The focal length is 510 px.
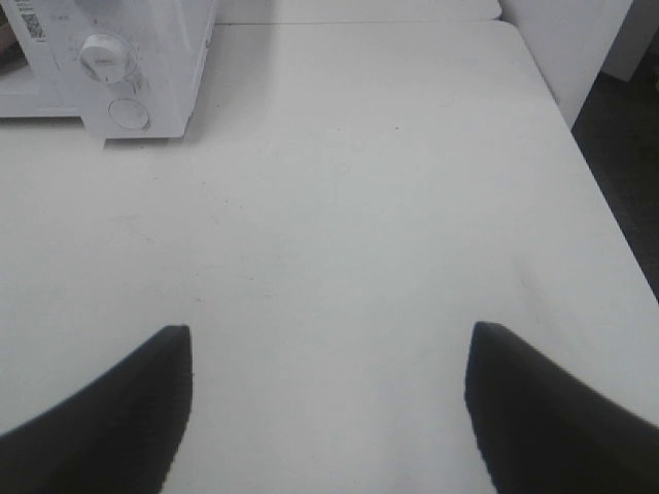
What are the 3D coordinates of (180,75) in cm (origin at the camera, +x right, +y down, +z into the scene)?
(-14.2, -14.5, 49.4)

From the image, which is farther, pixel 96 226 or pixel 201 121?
pixel 201 121

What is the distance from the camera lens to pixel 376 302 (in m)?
0.407

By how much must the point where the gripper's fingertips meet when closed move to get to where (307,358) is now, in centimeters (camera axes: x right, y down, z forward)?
(-1.6, 6.5, 25.5)

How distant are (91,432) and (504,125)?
54.7 cm

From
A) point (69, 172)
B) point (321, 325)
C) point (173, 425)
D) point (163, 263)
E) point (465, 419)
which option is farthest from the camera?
point (69, 172)

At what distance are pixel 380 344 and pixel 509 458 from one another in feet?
0.941

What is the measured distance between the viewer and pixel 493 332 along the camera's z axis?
11.0 cm

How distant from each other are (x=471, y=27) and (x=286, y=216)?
0.407 meters

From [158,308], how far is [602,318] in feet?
1.130

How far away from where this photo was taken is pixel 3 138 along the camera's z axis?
0.536m

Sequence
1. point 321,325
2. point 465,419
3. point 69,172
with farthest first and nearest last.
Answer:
point 69,172
point 321,325
point 465,419

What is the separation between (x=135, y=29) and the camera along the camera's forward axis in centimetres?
42.5

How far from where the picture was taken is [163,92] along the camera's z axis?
472 millimetres

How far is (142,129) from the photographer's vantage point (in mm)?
504

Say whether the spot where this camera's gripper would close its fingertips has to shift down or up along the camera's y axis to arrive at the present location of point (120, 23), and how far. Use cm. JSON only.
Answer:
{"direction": "up", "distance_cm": 19.6}

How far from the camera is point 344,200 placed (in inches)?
18.91

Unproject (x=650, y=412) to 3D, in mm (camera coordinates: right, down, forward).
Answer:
(217, 125, 351)

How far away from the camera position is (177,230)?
1.499 feet

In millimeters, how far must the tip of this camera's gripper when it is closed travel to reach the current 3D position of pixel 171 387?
36

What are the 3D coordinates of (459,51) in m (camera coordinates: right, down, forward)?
(0.163, -0.219, 0.648)

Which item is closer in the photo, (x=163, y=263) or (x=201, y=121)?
(x=163, y=263)

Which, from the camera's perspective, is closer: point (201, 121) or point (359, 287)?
point (359, 287)

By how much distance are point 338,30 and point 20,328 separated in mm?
506

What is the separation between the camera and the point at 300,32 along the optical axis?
2.221 ft

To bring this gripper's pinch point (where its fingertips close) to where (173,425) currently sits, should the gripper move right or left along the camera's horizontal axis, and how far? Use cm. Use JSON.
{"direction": "left", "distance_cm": 3.2}

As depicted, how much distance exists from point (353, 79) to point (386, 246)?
252 mm
